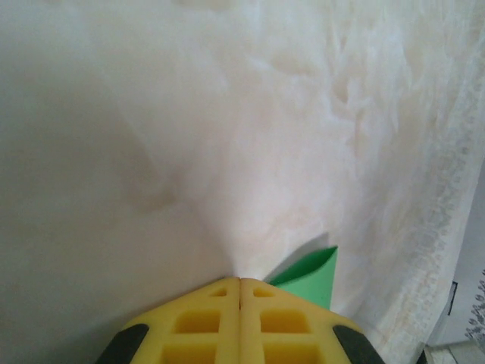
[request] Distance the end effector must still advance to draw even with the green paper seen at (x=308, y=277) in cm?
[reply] Depth-wise, along the approach, the green paper lies in front of the fingers by 2.1 centimetres.
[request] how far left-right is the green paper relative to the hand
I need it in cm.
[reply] The lateral move that lines the hand up with the green paper is 2.7 centimetres to the right.
